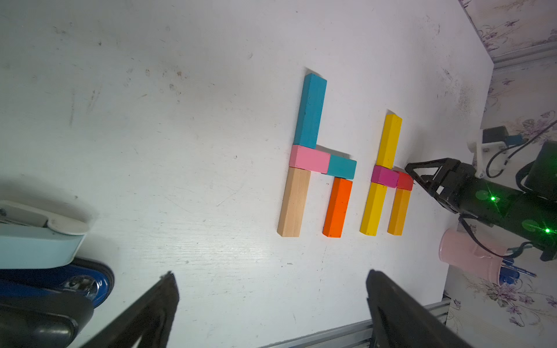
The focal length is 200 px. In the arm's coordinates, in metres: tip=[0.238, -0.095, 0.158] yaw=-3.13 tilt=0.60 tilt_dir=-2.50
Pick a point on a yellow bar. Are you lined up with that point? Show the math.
Yellow bar: at (378, 190)
Going straight down, the gripper lands at: (213, 203)
Error right in the picture ~ 0.290 m
Error up in the picture ~ -0.015 m (as if seen from straight overhead; perspective puts the point's pixel above the landing spot)
Picture right, in the arm's axes = (cos(yaw), sin(yaw)) = (cos(-3.13), sin(-3.13)) = (-1.000, -0.012)
Picture up, in the arm's axes = (-sin(yaw), cos(yaw)) = (0.012, -1.000)
Move = error right * picture right + error up * picture up = 0.290 * (-1.000, -0.012) + (-0.015) * (0.012, -1.000) = (-0.290, 0.012) m
Goal = tip + move = (0.238, -0.095) + (-0.290, 0.012) = (-0.052, -0.083) m
Distance to move = sqrt((-0.290)**2 + 0.012**2) = 0.290 m
Lined up (within 0.02 m)? 0.290 >= 0.02, so no
